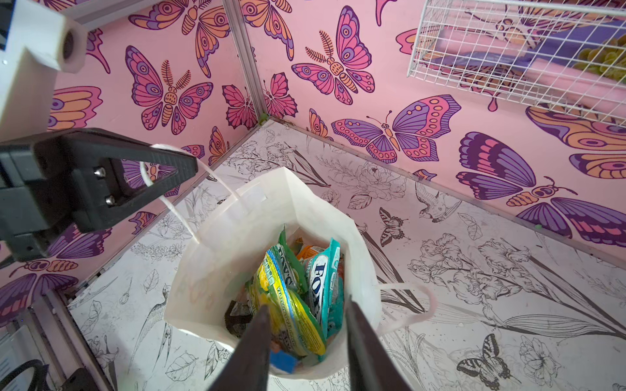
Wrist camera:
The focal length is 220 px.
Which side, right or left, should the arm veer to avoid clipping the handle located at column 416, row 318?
left
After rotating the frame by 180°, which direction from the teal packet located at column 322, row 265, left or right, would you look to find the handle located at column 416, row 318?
left
